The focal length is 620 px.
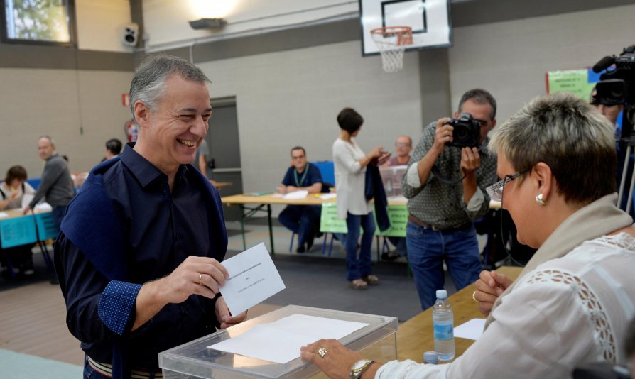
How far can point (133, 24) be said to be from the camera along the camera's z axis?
11.5m

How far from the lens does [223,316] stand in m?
1.57

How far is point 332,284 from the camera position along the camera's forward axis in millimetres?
5958

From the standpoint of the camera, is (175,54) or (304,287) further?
(175,54)

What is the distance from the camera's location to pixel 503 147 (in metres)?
1.27

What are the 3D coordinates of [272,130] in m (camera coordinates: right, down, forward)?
(-0.74, -0.96, 10.14)

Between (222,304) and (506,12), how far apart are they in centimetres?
726

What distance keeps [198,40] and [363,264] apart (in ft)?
21.1

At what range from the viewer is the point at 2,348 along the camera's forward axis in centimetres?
419

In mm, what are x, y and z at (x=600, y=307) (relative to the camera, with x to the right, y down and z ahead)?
(454, 190, 986)

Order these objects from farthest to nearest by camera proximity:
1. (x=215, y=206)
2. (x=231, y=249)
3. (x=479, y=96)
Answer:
(x=231, y=249)
(x=479, y=96)
(x=215, y=206)

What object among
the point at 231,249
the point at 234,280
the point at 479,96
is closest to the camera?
the point at 234,280

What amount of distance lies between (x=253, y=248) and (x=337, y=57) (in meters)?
8.17

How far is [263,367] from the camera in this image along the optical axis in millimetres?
1144

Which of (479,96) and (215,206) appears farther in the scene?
(479,96)

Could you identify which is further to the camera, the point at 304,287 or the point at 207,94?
the point at 304,287

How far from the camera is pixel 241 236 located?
8.62 m

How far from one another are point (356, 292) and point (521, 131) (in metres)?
4.52

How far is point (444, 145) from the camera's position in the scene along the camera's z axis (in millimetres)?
2982

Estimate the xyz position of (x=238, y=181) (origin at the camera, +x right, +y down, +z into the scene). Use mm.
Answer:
(-1389, -143, 10783)

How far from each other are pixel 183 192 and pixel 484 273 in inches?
32.2

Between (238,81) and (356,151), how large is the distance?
17.4ft

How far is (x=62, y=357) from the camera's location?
4249mm
